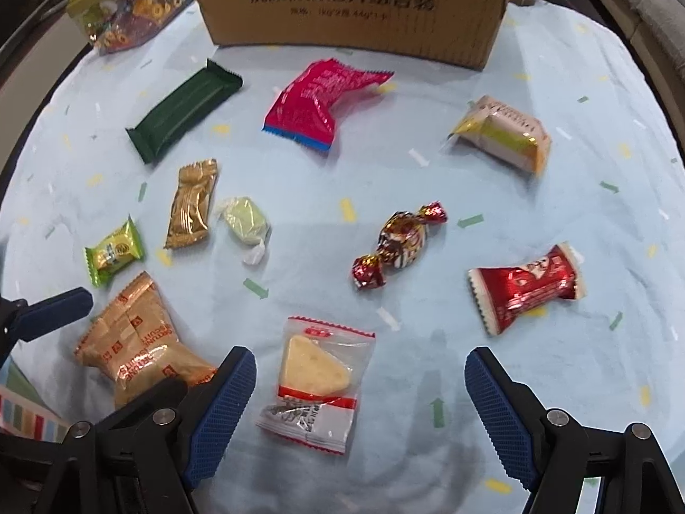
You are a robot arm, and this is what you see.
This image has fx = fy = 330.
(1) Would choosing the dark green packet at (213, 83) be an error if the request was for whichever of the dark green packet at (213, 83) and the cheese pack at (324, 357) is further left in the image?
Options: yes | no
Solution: no
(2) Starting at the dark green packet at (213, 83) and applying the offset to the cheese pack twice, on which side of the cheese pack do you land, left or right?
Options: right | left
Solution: right
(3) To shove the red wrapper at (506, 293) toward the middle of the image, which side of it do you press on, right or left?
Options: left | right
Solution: right
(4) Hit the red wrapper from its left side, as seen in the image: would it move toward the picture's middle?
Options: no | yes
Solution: no
